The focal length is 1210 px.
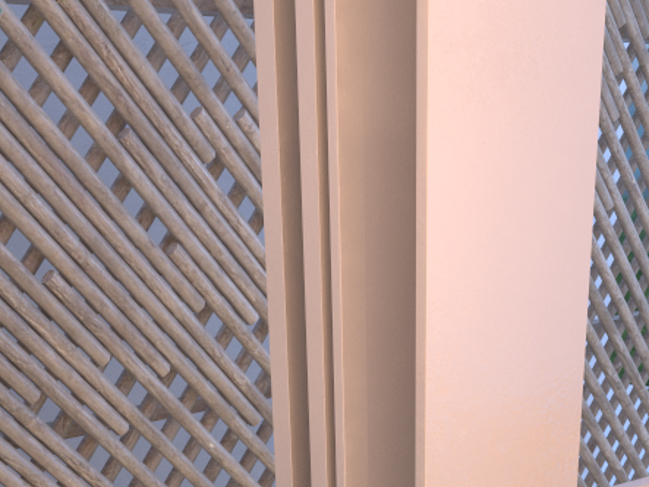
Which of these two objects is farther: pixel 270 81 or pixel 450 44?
pixel 270 81

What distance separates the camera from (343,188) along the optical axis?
833 mm

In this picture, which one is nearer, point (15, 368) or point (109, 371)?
point (15, 368)

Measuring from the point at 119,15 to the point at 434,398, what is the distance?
3.46 metres

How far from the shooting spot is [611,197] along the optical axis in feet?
12.5

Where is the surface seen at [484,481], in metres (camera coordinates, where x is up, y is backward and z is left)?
(-0.15, -0.81, -0.11)

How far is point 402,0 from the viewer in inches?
33.9

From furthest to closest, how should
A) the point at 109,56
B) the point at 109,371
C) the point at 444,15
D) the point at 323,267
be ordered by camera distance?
1. the point at 109,371
2. the point at 109,56
3. the point at 323,267
4. the point at 444,15

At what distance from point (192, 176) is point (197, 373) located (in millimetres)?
381

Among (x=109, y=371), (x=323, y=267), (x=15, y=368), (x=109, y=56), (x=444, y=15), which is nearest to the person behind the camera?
(x=444, y=15)

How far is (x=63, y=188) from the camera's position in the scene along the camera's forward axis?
246 cm

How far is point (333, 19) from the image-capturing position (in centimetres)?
83

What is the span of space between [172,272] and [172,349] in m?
0.15

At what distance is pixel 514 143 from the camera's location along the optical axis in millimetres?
814

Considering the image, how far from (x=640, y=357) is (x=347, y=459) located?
3.32 m

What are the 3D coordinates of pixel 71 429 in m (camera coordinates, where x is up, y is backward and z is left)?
(-0.36, -2.57, 0.53)

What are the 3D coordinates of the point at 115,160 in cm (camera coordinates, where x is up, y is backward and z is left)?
(15, -255, 40)

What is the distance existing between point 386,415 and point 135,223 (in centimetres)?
177

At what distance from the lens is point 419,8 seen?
77 cm

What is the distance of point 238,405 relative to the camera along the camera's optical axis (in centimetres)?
277

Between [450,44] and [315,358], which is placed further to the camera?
[315,358]

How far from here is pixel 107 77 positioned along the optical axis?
8.31 ft

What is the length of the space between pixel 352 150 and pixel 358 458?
190 mm
